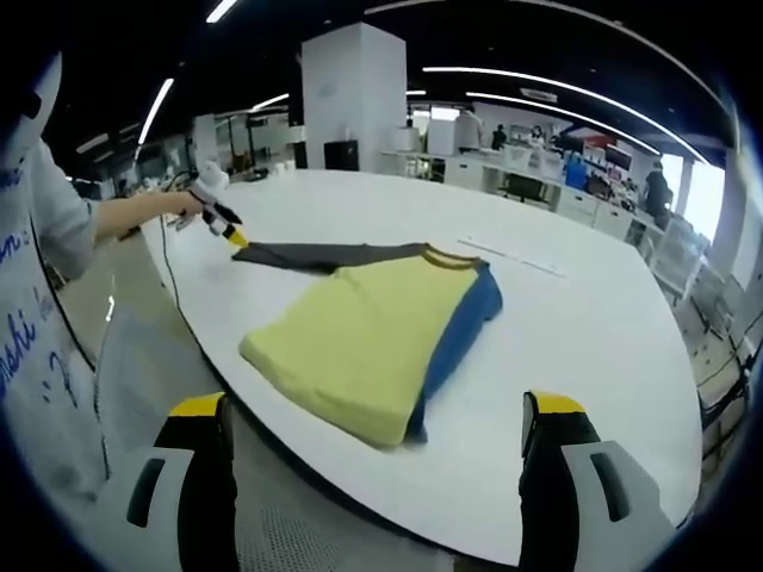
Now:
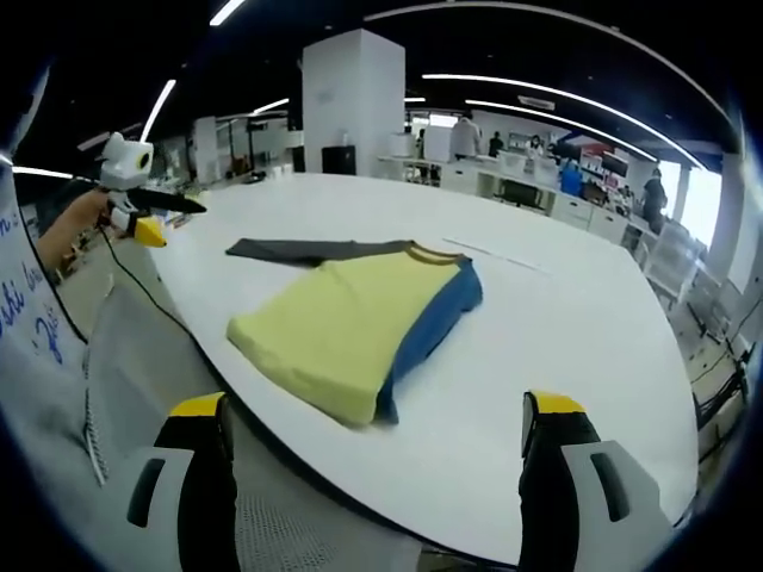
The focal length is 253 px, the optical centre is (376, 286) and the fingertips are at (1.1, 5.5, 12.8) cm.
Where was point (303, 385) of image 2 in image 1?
[327, 406]
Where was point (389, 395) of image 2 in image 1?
[421, 415]
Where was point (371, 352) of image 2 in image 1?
[396, 367]
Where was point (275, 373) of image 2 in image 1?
[296, 394]
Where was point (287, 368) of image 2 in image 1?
[309, 388]
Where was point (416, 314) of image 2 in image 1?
[439, 324]
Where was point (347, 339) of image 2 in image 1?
[370, 353]
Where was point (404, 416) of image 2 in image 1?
[434, 435]
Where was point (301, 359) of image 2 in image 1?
[322, 377]
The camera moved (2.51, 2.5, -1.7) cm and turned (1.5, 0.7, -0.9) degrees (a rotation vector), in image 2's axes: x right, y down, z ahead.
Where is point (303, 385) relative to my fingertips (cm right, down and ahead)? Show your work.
In image 1: (327, 406)
Lens distortion: too large to triangulate
Estimated depth ≈ 26.4 cm
Right of the camera ≈ -8.3 cm
Down from the camera ≈ 11.3 cm
Offset = (right, down, depth) − fingertips = (-8.3, 11.3, 26.4) − (1.1, 5.5, 12.8) = (-9.4, 5.8, 13.6) cm
Would the fingertips close on that exact spot? no
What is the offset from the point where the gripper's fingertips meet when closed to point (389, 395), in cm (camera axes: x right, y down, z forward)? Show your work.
In image 1: (421, 415)
Lens distortion: too large to triangulate
Estimated depth ≈ 24.0 cm
Right of the camera ≈ 1.3 cm
Down from the camera ≈ 11.0 cm
Offset = (right, down, depth) − fingertips = (1.3, 11.0, 24.0) − (1.1, 5.5, 12.8) = (0.2, 5.5, 11.2) cm
Would the fingertips close on that exact spot? no
